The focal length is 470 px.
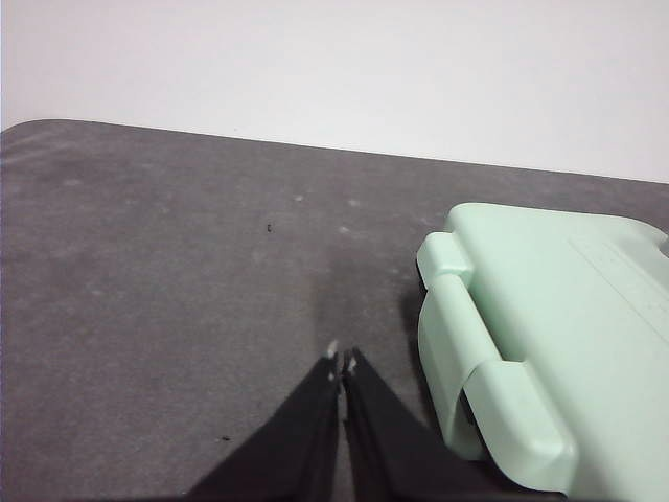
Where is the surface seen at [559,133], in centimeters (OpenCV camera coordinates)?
(33.3, -18.1, 73.1)

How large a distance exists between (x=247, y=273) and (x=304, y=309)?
0.06 meters

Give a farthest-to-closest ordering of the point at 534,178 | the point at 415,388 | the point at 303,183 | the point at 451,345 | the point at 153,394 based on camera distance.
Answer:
the point at 534,178
the point at 303,183
the point at 415,388
the point at 153,394
the point at 451,345

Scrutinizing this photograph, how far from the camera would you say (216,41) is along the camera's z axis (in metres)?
0.63

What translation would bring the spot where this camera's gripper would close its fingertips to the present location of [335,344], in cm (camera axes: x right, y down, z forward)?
(-0.6, 3.2, 19.1)

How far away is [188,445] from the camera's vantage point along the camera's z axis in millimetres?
248

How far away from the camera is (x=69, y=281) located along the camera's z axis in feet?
1.15

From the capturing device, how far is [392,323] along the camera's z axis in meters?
0.36

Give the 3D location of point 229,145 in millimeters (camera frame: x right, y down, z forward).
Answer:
(-157, -147, 663)

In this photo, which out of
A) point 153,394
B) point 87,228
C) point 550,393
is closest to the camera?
point 550,393

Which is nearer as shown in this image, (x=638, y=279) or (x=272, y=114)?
(x=638, y=279)

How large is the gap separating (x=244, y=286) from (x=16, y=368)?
0.508 feet

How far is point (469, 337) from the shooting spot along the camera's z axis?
0.24 metres

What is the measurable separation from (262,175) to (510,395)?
448 mm

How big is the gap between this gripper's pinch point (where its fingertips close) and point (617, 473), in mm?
111

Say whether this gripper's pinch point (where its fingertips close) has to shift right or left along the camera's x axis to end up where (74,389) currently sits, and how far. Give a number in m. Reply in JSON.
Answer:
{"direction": "left", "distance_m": 0.151}

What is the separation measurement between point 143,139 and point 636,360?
0.61m

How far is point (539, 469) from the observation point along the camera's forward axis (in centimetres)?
17.7

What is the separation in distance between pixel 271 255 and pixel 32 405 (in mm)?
211

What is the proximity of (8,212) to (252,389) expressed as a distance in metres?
0.30

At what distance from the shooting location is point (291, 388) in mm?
290

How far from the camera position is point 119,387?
0.27 m

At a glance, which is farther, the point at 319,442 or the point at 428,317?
the point at 428,317

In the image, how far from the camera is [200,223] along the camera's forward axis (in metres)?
0.46

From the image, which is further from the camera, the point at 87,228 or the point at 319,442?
the point at 87,228

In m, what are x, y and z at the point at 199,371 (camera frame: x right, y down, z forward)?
(-0.088, 0.074, 0.292)

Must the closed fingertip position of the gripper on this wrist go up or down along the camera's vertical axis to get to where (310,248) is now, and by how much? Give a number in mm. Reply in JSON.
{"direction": "up", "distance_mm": 33}
